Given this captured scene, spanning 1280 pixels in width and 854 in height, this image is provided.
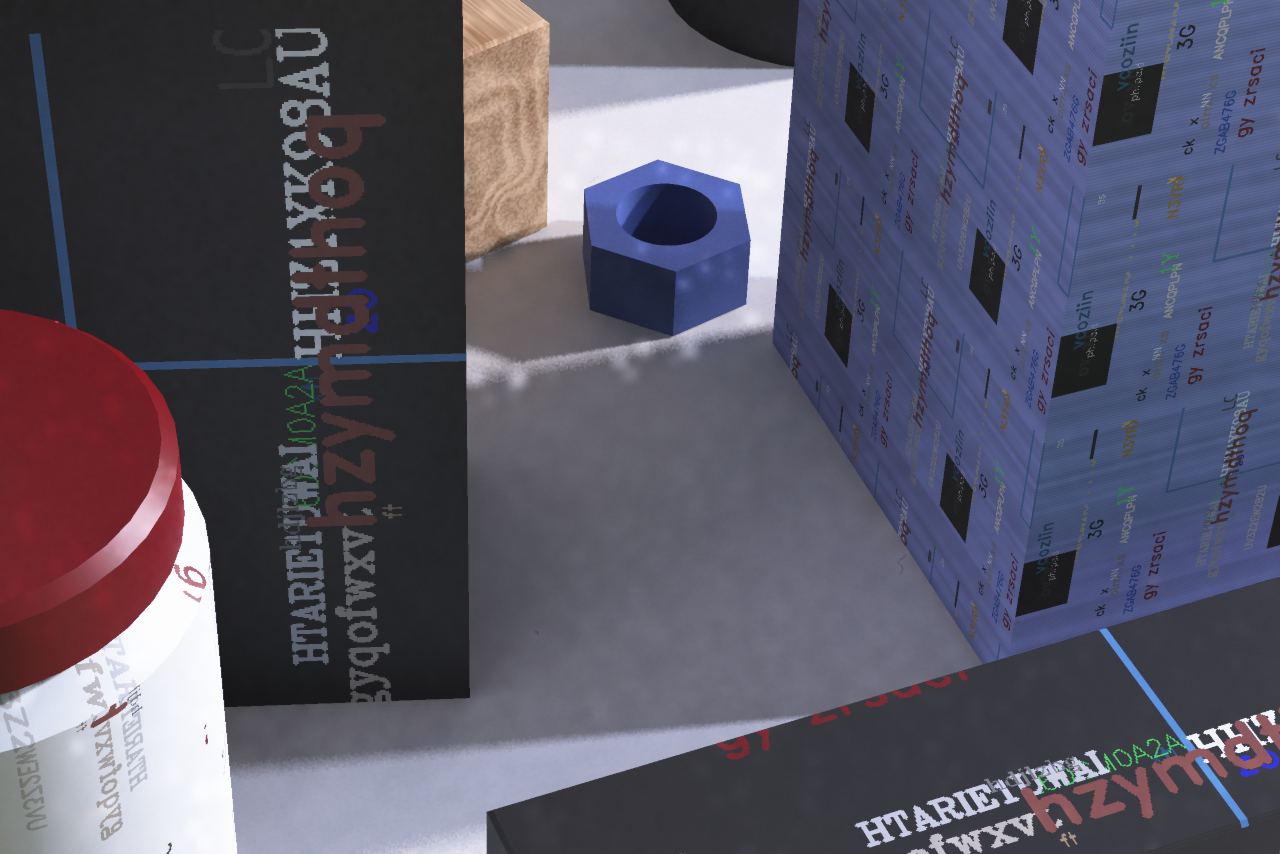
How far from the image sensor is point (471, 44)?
22.94 inches

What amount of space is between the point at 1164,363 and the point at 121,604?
0.644 feet

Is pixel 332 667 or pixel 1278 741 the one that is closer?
pixel 1278 741

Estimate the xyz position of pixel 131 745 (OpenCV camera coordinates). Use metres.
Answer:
(-0.064, 0.040, 0.374)

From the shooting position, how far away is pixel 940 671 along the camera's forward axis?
0.533 metres

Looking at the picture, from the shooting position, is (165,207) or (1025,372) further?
(1025,372)

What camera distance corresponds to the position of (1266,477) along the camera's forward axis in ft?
1.695

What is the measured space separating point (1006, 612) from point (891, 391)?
0.050 metres

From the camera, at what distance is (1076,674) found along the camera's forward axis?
0.480m

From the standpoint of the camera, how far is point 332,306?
462mm

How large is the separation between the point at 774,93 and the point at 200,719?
0.310 m

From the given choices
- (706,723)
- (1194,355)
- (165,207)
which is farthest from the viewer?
(706,723)

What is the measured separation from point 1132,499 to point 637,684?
0.093 metres

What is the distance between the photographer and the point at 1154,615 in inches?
19.32

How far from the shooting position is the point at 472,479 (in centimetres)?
56.7

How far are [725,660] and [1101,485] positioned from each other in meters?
0.077

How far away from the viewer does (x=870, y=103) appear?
524mm

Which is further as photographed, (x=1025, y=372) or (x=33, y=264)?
(x=1025, y=372)

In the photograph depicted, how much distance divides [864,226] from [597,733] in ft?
0.340

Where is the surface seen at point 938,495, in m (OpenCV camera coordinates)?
(0.054, 0.012, 0.535)

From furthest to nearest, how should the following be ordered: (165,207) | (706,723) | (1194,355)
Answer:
(706,723) > (1194,355) > (165,207)

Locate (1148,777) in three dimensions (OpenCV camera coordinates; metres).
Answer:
(0.079, 0.055, 0.464)

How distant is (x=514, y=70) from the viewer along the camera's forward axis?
591 mm
